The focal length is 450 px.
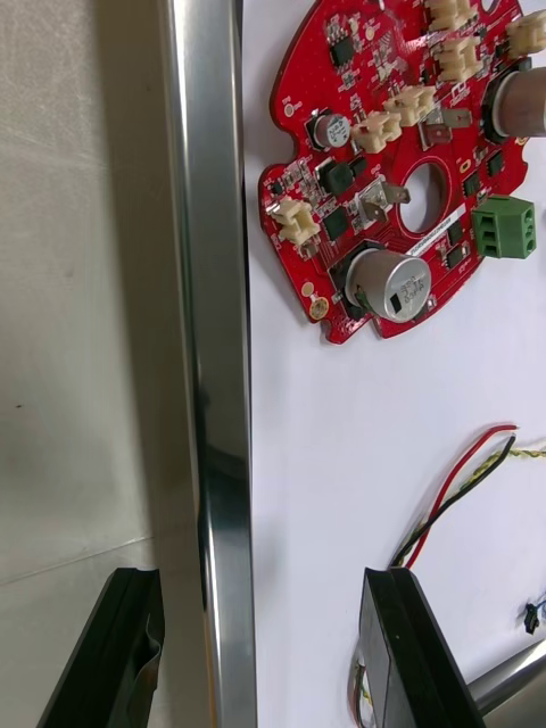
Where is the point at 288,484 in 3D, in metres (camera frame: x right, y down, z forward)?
(0.008, 0.038, 0.140)

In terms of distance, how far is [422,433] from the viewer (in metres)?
0.164

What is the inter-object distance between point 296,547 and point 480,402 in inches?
3.59

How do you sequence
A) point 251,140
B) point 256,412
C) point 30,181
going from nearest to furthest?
point 30,181, point 251,140, point 256,412

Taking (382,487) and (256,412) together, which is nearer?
(256,412)

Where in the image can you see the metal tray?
(216, 284)

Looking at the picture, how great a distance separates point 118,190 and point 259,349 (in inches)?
2.06

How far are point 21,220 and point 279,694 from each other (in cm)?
18.3

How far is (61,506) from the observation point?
10.5 centimetres

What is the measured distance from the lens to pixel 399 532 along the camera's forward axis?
175 millimetres

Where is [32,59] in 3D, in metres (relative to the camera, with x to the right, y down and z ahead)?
(-0.042, -0.055, 0.080)

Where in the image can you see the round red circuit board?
(387, 192)

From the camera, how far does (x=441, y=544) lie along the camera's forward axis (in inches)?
7.52

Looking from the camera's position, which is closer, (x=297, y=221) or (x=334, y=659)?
(x=297, y=221)

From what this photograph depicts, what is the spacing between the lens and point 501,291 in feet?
0.533

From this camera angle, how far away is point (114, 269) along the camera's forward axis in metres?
0.096

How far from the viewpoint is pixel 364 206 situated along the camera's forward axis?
0.110 m

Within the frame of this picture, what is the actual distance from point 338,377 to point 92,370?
0.072 metres

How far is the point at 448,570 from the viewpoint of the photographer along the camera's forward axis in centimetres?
20.0
